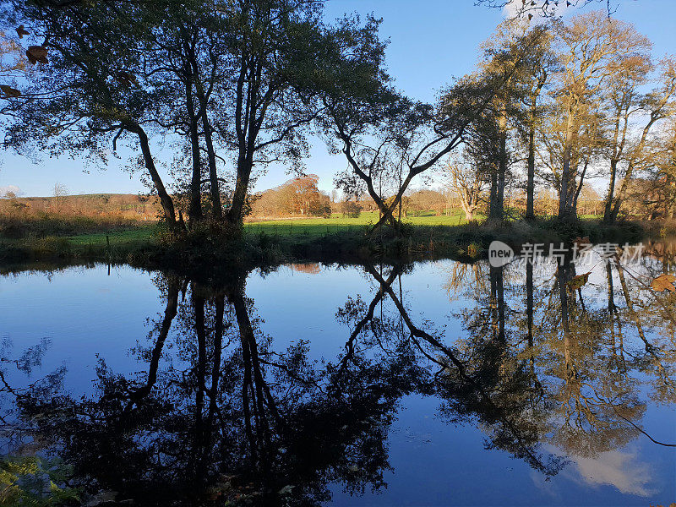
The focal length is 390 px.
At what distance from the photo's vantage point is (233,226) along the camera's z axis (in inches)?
603

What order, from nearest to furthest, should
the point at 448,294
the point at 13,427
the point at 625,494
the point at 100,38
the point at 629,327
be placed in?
the point at 625,494, the point at 13,427, the point at 100,38, the point at 629,327, the point at 448,294

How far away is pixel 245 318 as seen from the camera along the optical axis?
7887mm

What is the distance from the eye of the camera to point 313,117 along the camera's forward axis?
17391mm

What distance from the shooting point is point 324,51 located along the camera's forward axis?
14.7m

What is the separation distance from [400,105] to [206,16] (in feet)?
28.6

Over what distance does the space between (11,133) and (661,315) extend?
63.6 feet

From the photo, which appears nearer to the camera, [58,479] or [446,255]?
[58,479]

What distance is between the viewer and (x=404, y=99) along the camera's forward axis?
17.8 meters

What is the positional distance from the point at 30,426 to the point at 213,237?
1172cm

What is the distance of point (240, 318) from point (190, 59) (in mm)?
11319

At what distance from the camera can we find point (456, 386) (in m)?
4.57

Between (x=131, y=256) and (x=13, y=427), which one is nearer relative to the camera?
(x=13, y=427)

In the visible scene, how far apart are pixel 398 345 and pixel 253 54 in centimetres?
1208

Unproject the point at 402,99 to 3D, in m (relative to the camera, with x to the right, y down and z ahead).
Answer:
(2.94, -7.02, 17.80)

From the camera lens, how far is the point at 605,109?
25328 millimetres

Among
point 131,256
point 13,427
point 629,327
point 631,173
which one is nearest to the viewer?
point 13,427

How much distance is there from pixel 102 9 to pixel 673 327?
1250cm

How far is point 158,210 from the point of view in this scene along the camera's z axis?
16.1 metres

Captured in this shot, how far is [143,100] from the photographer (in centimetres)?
1274

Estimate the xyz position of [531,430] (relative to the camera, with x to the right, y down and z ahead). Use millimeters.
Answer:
(1767, 1620, 3576)

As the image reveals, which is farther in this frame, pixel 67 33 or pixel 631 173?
pixel 631 173

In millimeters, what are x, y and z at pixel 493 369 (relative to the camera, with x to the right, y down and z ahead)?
(1983, 1486, 5000)
